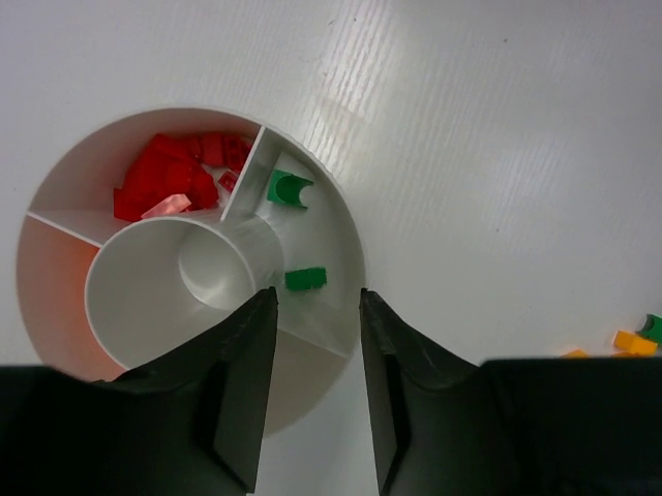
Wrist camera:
the orange brick near (626, 341) axial distance ahead of gripper: 1.6 in
jaw tip to the green lego near (279, 190) distance: 3.2 in
fingertip-to-orange brick near (626, 341) lateral offset: 7.9 in to the right
